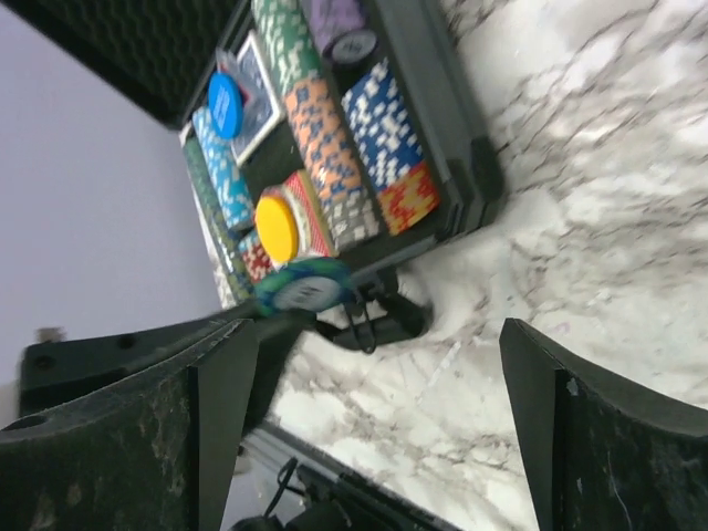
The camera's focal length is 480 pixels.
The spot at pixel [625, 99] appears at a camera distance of 21.1 cm.
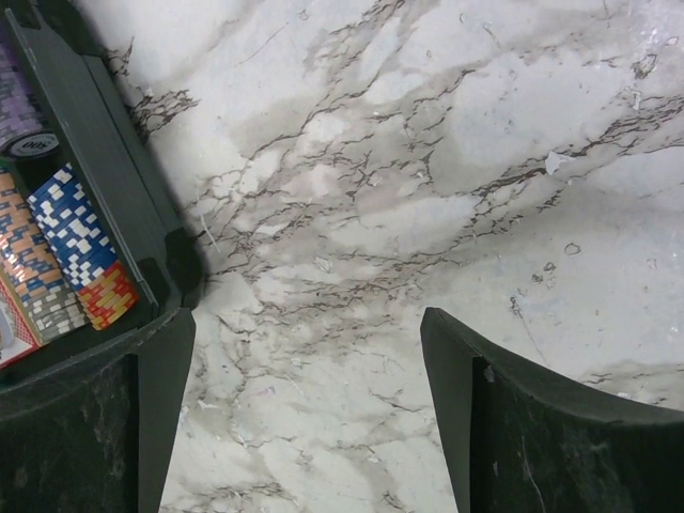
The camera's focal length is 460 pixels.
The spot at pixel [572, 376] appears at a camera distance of 21.3 cm.
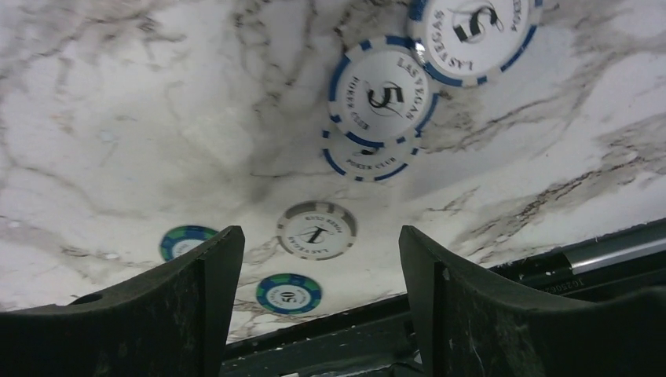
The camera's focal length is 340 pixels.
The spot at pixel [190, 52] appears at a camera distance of 11.6 cm.
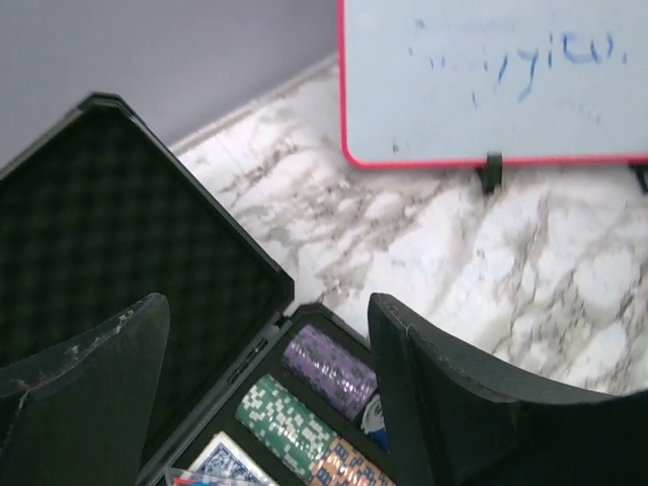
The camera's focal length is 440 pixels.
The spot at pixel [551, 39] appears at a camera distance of 39.3 cm.
